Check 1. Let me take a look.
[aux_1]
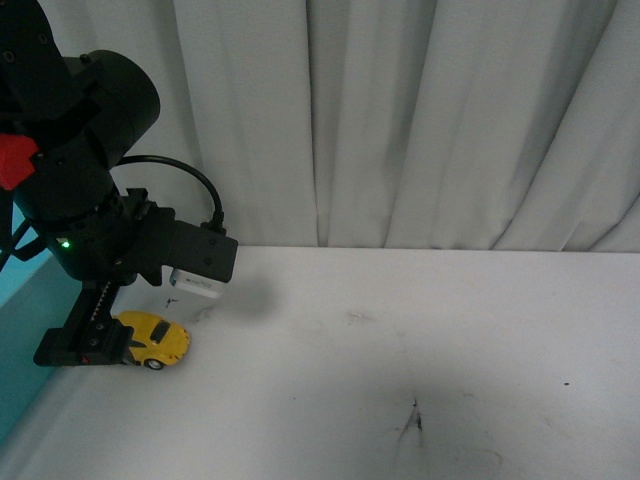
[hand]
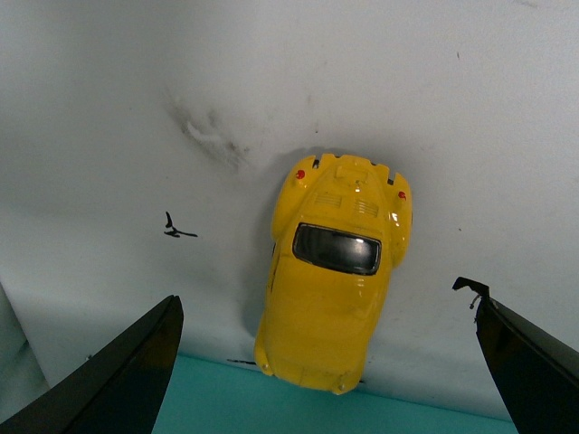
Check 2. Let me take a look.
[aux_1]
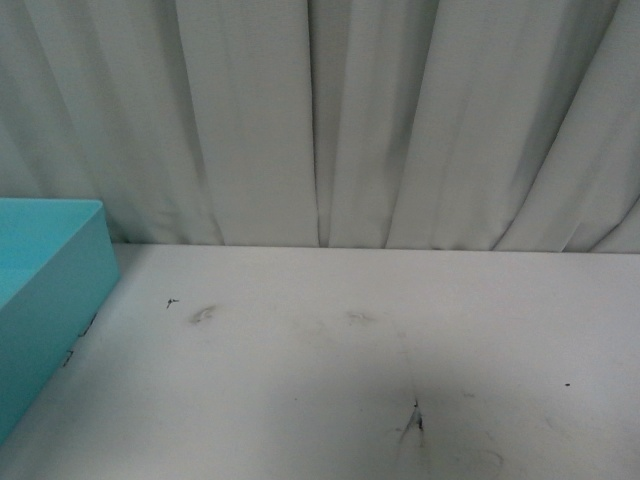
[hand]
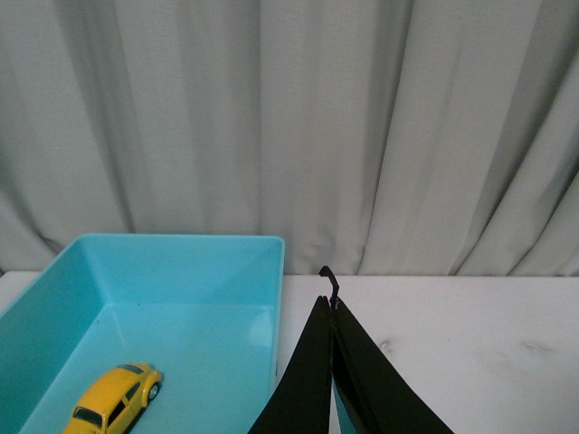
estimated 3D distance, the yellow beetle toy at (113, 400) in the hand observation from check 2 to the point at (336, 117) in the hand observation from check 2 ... 32.9 cm
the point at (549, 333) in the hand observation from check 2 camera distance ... 43.6 cm
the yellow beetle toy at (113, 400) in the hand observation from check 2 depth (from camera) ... 29.9 cm
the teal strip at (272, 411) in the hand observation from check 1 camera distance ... 16.8 cm
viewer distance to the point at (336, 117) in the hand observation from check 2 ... 36.7 cm
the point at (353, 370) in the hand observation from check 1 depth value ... 12.5 cm
